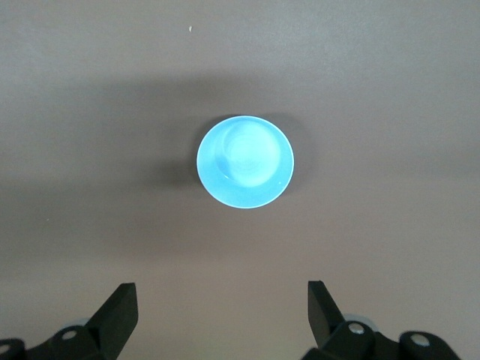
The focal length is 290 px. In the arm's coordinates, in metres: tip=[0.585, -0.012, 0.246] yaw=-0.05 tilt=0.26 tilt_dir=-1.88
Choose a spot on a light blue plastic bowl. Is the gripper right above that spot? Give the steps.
Light blue plastic bowl: at (245, 160)
Where the gripper would land: (244, 160)
Error right in the picture ≈ 0.002 m
Error up in the picture ≈ -0.001 m
Picture right, in the arm's axes = (cos(yaw), sin(yaw)) = (cos(-0.05), sin(-0.05)) = (0.999, -0.050)
Picture up, in the arm's axes = (-sin(yaw), cos(yaw)) = (0.050, 0.999)
Move = error right × picture right + error up × picture up = 0.002 × (0.999, -0.050) + (-0.001) × (0.050, 0.999) = (0.002, -0.001) m
New position = tip + move = (0.585, -0.012) + (0.002, -0.001) = (0.587, -0.013) m
Distance to move = √(0.002² + (-0.001)²) = 0.002 m
Lined up (within 0.02 m)? 0.002 < 0.02, so yes
